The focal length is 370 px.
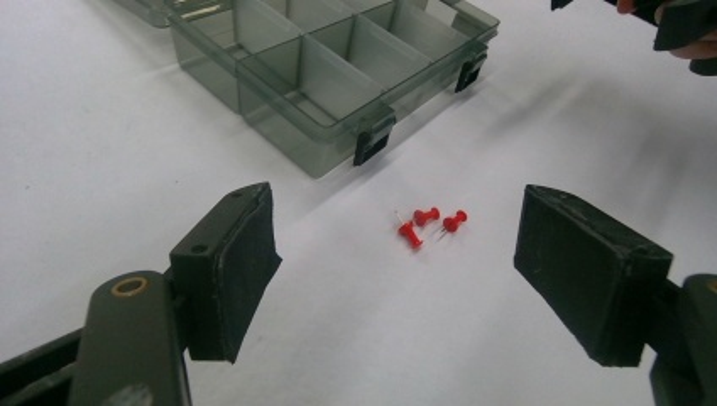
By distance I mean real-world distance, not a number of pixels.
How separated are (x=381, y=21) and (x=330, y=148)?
13.3 cm

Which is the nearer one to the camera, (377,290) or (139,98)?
(377,290)

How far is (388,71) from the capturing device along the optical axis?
247 mm

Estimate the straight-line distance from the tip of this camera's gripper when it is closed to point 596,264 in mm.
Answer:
59

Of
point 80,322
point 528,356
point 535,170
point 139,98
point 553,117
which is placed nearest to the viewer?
point 80,322

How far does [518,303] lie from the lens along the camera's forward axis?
0.609 ft

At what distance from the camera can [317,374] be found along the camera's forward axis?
0.147 meters

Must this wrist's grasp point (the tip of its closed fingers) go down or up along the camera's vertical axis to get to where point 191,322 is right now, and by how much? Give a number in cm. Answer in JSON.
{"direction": "down", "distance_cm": 2.1}

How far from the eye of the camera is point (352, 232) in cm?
19.0

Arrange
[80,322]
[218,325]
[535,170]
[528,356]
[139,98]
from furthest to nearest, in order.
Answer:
[535,170]
[139,98]
[528,356]
[80,322]
[218,325]

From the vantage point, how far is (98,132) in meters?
0.193

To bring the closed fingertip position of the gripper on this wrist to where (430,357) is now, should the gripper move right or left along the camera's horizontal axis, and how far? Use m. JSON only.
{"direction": "right", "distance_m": 0.022}

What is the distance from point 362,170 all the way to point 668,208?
0.221 meters

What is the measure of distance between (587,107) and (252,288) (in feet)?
1.081

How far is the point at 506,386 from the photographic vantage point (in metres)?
0.160

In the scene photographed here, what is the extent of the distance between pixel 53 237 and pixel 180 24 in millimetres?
126

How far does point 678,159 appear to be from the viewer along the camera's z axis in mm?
294

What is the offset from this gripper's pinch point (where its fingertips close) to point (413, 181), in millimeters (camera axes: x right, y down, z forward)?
(23, -15, 108)

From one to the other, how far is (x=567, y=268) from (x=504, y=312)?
125 millimetres

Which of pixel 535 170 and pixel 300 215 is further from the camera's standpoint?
pixel 535 170

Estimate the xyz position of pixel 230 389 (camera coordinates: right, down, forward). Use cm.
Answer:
(-4.8, 7.0, 13.8)

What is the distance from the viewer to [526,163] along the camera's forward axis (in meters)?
0.252

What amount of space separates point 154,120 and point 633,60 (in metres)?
0.450

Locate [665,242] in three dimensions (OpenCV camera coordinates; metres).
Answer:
(0.198, 0.026, 0.235)

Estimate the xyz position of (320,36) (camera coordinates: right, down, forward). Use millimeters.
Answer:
(-24, -103, 225)

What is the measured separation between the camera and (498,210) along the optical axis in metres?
0.220
